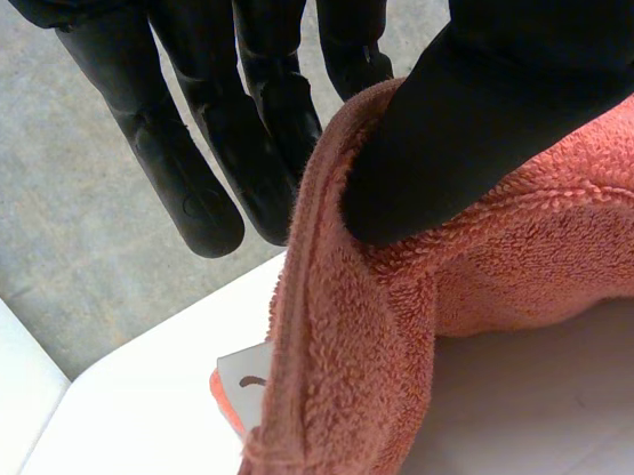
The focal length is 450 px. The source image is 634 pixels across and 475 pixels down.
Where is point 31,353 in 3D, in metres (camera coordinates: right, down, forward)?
(-0.377, 0.153, 0.597)

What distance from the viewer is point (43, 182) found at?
606 mm

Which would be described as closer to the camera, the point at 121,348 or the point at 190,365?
the point at 190,365

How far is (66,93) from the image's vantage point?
1.947 feet

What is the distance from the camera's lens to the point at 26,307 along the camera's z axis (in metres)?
0.63

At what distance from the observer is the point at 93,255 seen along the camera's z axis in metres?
0.64

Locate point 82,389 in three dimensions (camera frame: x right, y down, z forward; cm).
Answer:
(-30.2, 19.8, 58.1)

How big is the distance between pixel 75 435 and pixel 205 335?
0.17 metres

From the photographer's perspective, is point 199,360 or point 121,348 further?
point 121,348

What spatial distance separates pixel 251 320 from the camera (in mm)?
534

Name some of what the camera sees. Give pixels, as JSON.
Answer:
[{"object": "white label", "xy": [247, 385]}]

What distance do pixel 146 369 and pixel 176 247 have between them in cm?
18.9

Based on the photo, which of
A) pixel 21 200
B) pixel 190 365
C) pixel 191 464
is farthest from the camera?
pixel 21 200

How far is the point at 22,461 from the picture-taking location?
0.46 m

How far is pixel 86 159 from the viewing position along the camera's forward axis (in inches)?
24.13

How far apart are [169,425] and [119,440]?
6.0cm

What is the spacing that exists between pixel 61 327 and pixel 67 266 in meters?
0.09

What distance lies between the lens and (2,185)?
595 mm
